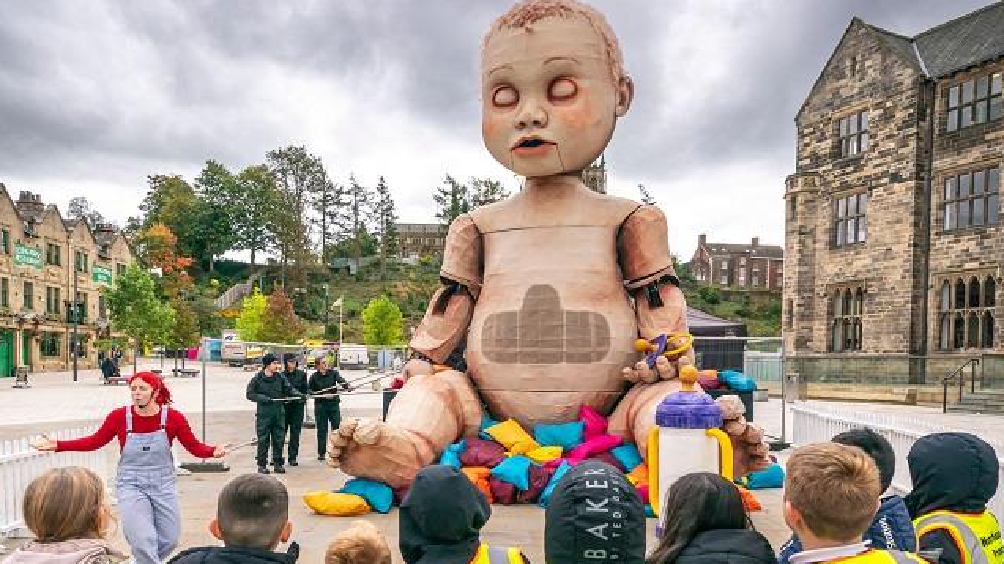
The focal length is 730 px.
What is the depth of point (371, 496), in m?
5.289
